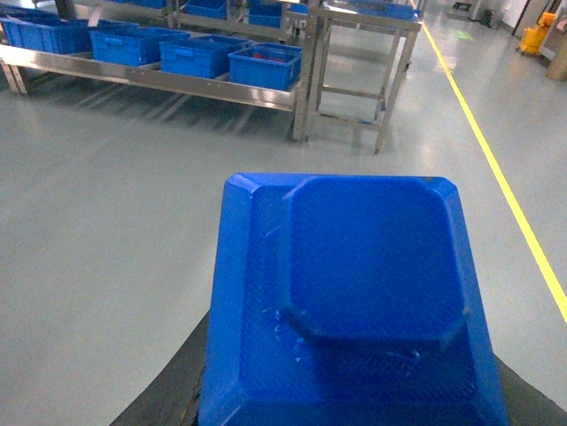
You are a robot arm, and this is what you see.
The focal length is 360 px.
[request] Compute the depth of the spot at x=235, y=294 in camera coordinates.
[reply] 6.3 cm
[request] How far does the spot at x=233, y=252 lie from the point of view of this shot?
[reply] 6.5 cm
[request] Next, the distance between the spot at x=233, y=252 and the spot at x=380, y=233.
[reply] 2.6 cm
